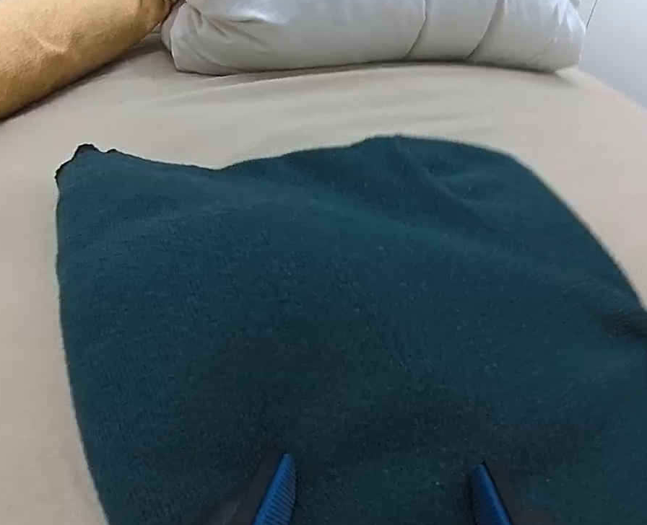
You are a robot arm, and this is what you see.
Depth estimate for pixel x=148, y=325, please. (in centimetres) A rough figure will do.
14 cm
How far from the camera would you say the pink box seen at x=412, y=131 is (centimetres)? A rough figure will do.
not in this picture
